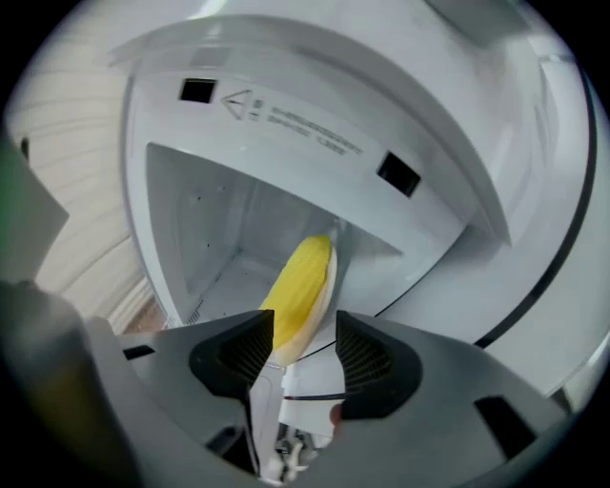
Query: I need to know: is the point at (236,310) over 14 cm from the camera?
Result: Yes.
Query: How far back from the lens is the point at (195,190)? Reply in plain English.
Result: Somewhere near 17 cm.
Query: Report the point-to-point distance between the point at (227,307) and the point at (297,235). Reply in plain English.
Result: Just about 23 cm.
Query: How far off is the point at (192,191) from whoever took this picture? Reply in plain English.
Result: It's roughly 16 cm from the lens.
